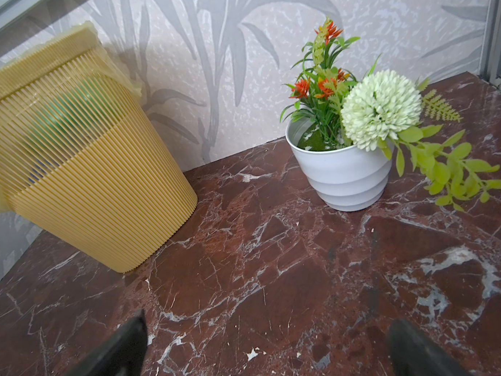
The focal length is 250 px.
How far should the end effector advance along its axis to be level with the white pot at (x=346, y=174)?
A. 19.0 centimetres
B. 4.0 centimetres
C. 1.9 centimetres
D. 8.7 centimetres
Answer: A.
The yellow ribbed bin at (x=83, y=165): left or right of the hand?
A. right
B. left
Answer: B.
lateral delta fingertips to the white pot
A. 9.6 centimetres left
B. 9.6 centimetres right
Answer: B.
